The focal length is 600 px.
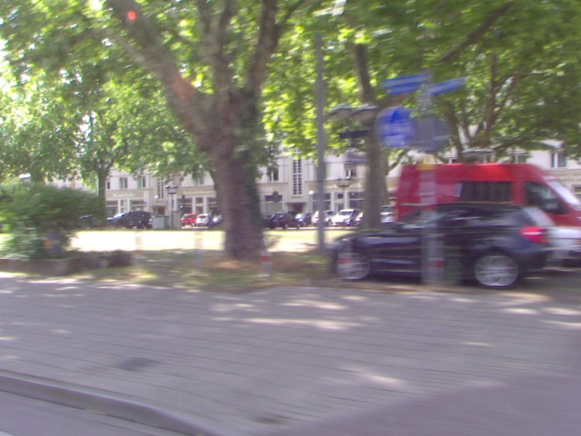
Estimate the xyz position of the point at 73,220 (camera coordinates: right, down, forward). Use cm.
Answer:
(-526, 7, 1441)

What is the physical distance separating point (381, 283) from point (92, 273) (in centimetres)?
610

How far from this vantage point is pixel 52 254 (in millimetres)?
13310

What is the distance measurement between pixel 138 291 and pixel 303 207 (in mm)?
60500

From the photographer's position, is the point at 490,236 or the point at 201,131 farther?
the point at 201,131

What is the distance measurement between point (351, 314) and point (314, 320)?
620 mm

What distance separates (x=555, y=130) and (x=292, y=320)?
25.1m

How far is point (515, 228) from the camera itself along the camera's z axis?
379 inches

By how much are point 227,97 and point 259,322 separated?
284 inches

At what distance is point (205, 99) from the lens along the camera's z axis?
46.8 ft

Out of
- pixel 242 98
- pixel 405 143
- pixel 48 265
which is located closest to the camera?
pixel 405 143

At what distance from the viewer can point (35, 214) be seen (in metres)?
14.3

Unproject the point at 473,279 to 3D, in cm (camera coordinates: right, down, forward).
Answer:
(309, 98, 1005)

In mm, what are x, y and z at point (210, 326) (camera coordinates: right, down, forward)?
(-1005, 1319, 7506)

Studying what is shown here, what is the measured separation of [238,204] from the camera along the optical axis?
1380 centimetres

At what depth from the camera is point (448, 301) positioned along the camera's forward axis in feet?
28.6

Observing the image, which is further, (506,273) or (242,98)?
(242,98)

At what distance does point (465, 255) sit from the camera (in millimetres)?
10695

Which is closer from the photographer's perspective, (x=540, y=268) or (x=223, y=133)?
(x=540, y=268)

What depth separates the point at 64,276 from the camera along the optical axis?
12.8m

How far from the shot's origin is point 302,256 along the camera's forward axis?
665 inches

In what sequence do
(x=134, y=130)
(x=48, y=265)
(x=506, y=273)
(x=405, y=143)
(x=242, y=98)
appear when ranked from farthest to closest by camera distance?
(x=134, y=130) > (x=242, y=98) > (x=48, y=265) > (x=506, y=273) > (x=405, y=143)

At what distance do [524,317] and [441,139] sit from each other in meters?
3.05
